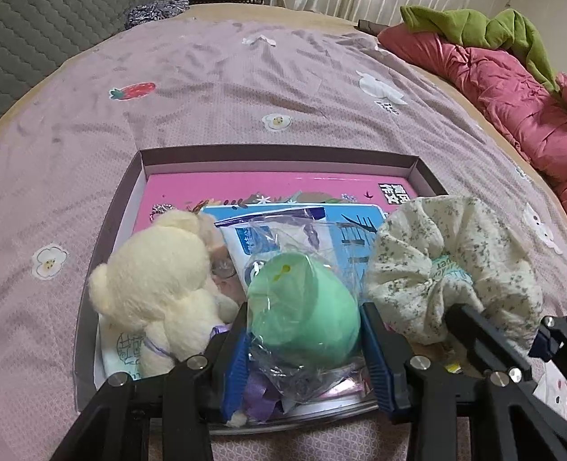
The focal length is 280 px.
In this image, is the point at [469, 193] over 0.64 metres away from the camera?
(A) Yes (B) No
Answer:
B
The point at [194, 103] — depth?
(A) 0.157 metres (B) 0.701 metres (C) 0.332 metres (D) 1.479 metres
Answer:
C
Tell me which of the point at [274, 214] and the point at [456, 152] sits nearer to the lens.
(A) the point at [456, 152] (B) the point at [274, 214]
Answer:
B
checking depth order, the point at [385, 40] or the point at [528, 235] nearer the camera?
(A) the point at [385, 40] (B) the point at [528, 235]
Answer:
B
